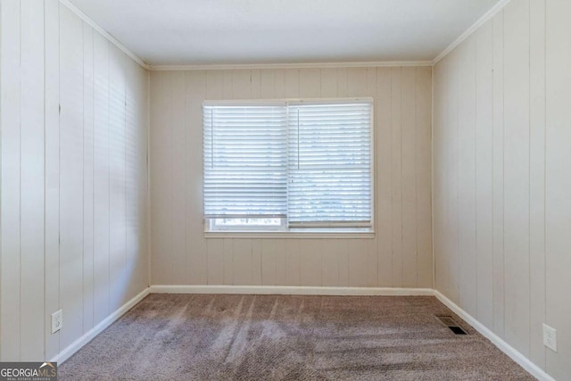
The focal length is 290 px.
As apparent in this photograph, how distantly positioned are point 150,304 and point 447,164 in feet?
10.9

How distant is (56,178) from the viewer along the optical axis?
2.01 m

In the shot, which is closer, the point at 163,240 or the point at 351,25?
the point at 351,25

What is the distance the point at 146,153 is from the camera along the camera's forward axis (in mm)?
3283

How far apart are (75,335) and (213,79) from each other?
2.67 m

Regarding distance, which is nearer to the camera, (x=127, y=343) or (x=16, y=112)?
(x=16, y=112)

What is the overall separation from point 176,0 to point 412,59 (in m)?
2.36

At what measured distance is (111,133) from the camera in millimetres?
2666

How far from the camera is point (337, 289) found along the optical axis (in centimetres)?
324

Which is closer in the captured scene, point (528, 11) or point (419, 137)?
point (528, 11)

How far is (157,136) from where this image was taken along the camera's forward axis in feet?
10.9

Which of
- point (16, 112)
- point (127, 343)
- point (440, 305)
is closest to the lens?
point (16, 112)

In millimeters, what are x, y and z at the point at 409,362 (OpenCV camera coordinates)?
(856, 1184, 2027)

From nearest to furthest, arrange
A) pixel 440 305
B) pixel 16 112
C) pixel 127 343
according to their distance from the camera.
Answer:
pixel 16 112, pixel 127 343, pixel 440 305

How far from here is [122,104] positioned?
9.33 ft

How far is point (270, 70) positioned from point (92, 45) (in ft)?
5.44

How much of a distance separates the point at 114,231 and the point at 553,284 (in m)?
3.29

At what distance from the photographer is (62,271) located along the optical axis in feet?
6.77

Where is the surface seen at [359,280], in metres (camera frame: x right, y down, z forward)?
(0.81, 0.99, 3.25)

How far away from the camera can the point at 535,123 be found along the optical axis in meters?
1.83

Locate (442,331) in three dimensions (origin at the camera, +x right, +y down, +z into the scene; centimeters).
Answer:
(130, 117, 244)

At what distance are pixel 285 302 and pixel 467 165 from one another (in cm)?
216

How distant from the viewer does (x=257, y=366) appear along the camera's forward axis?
1981mm
